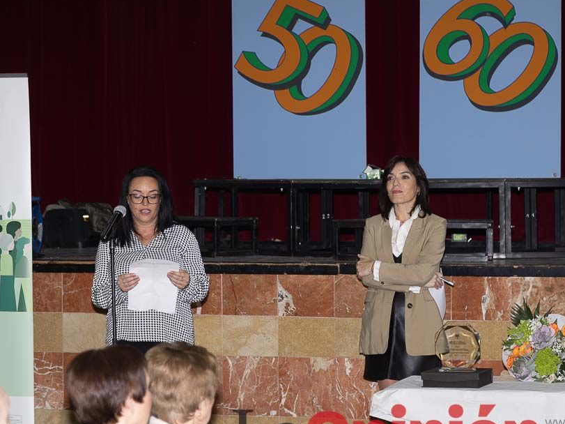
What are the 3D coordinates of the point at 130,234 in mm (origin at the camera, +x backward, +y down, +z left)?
(-4418, 100, 671)

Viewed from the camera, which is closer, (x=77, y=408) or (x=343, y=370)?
(x=77, y=408)

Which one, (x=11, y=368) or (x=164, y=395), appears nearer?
(x=164, y=395)

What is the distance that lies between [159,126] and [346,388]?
3.49 m

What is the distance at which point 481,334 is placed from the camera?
524 centimetres

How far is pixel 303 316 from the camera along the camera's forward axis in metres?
5.44

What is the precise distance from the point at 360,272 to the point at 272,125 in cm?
341

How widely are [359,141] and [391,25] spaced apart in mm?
915

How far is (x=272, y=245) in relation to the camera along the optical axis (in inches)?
281

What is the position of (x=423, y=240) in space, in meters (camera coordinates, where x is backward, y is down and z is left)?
(-4.50, 0.13, -0.64)

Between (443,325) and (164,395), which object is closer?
(164,395)

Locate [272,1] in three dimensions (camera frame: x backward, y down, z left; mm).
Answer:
(-7741, -1644, 76)

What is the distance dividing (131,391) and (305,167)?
5344mm

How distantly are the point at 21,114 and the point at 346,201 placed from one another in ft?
13.3

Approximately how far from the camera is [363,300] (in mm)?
5343

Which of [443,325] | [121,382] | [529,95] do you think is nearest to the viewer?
[121,382]

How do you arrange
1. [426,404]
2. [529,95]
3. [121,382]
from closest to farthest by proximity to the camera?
[121,382]
[426,404]
[529,95]

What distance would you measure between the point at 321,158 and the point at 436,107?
3.14ft

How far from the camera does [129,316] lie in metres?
4.30

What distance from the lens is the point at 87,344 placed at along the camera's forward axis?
226 inches

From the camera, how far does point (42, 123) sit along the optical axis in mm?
8471

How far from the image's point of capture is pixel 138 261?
434 cm

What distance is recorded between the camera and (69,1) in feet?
27.5
